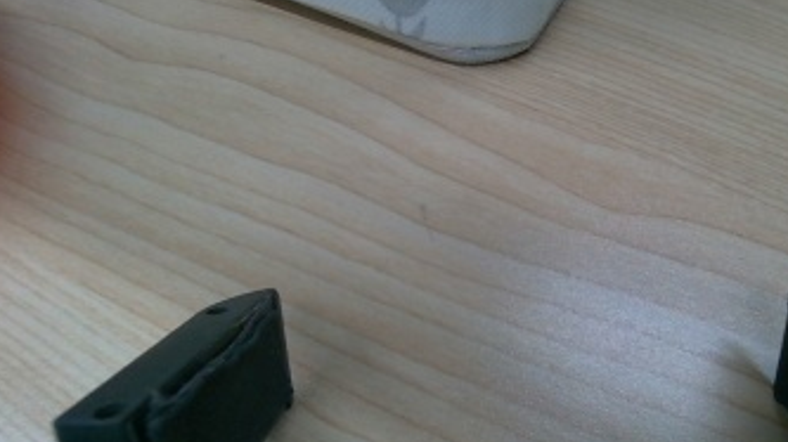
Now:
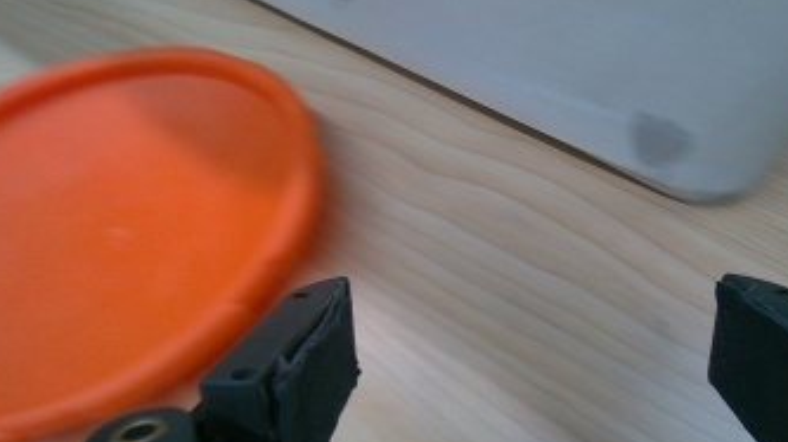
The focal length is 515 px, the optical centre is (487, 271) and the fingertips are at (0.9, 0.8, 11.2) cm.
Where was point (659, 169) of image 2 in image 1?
[414, 19]
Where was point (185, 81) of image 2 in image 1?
out of view
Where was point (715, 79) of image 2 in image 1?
out of view
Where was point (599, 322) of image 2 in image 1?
[345, 218]
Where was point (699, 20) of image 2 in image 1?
out of view
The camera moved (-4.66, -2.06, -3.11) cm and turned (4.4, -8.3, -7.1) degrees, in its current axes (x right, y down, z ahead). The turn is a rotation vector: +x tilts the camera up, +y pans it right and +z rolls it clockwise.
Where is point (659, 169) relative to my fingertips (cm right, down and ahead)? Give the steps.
In image 1: (414, 19)
Lens distortion: small
Without the rotation = (414, 19) rotated by (-4.4, 8.3, 7.1) degrees = (518, 65)
Shift in x = 518 - 659 = -141 px
Pixels from centre = 518 - 487 = 31 px
Depth = (focal length * move right - pixels from centre * move ahead) / shift = (515 * (-4.66) - 31 * (-3.11)) / (-141) = (-2399.9 - (-96.41)) / (-141) = -2303.49 / (-141) = 16.3 cm
Right of the camera = (x - centre x) * depth / focal length = (659 - 487) * 16.3 / 515 = 5.4 cm
Down from the camera = (y - centre y) * depth / focal length = (169 - 271) * 16.3 / 515 = -3.2 cm
From the fingertips = (right, down, depth) - fingertips = (5.4, -3.2, 16.3) - (0.9, 0.8, 11.2) = (4.5, -4.0, 5.1) cm
Between the fingers? no
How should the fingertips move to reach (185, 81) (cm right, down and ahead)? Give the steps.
In image 1: out of view, so can't triangulate
Depth ~ 19.9 cm
Right of the camera = (x - centre x) * depth / focal length = (185 - 487) * 19.9 / 515 = -11.7 cm
Down from the camera = (y - centre y) * depth / focal length = (81 - 271) * 19.9 / 515 = -7.3 cm
From the fingertips = (right, down, depth) - fingertips = (-11.7, -7.3, 19.9) - (0.9, 0.8, 11.2) = (-12.6, -8.1, 8.7) cm
Between the fingers? no
